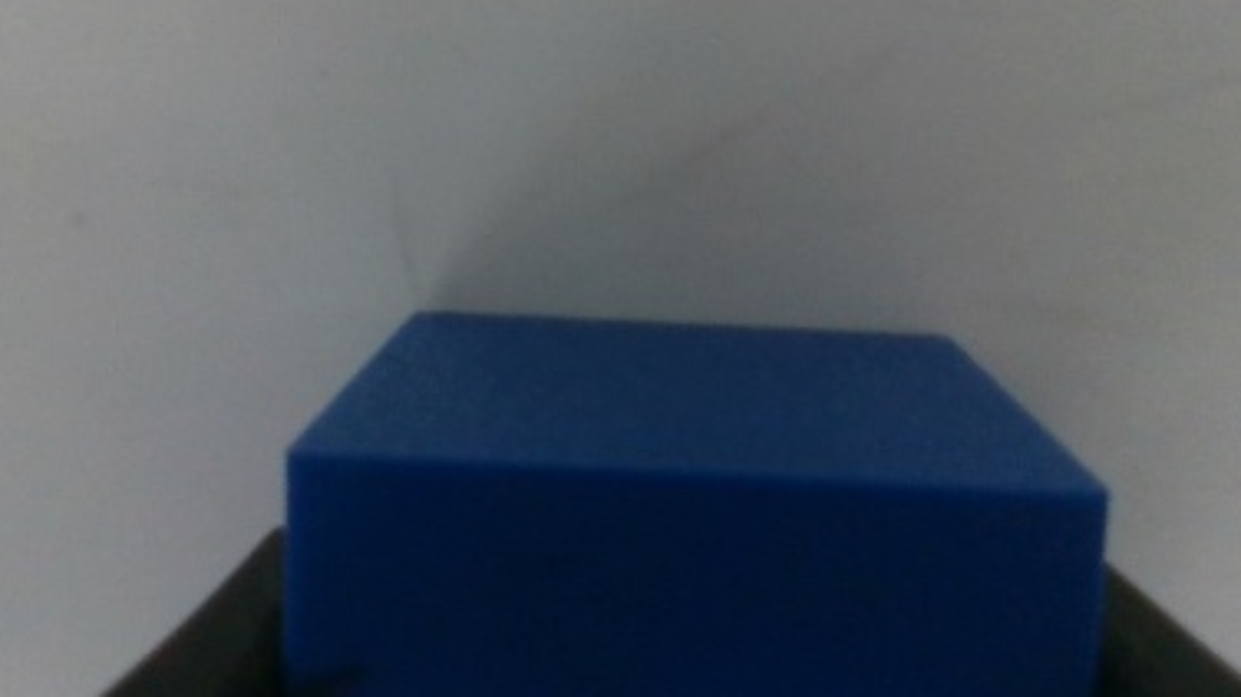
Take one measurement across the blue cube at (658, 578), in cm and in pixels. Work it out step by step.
Actual size ≈ 5.2 cm
Edges: (285, 578), (1100, 578)
Size in the image = 1100 - 285 = 815 px
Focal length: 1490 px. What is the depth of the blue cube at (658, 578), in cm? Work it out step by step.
Distance = focal length · actual size / size in the image = 1490 · 5.2 / 815 = 9.5 cm
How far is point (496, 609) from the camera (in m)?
0.095
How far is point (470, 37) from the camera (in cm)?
14.2
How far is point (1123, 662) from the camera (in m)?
0.095
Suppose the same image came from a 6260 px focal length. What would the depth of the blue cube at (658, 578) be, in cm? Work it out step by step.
Distance = focal length · actual size / size in the image = 6260 · 5.2 / 815 = 39.9 cm
